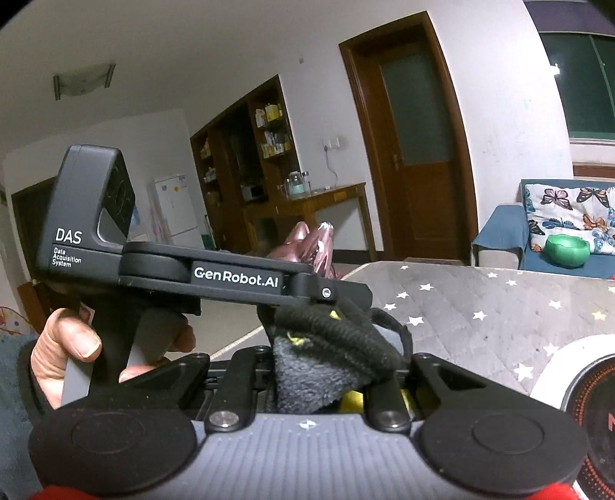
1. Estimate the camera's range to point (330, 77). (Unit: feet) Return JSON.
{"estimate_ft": 8}
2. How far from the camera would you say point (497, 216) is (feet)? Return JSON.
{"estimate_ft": 4}
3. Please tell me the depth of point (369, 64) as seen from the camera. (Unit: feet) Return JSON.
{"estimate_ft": 7}
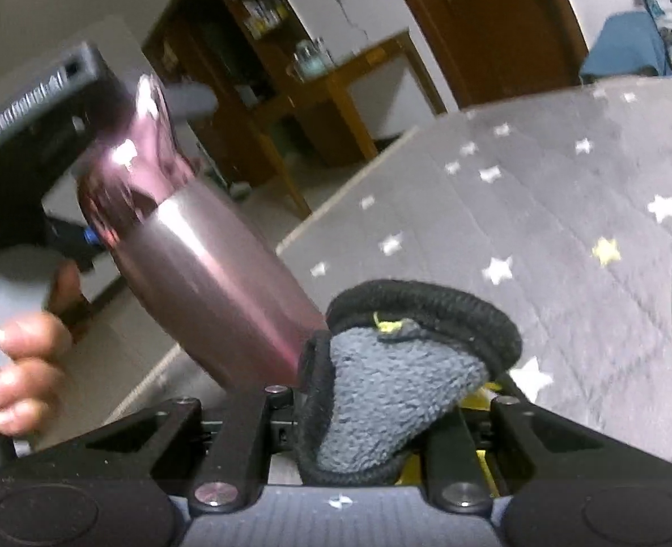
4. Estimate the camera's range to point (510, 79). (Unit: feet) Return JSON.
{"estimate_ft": 7}
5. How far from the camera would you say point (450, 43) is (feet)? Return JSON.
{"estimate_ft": 6}
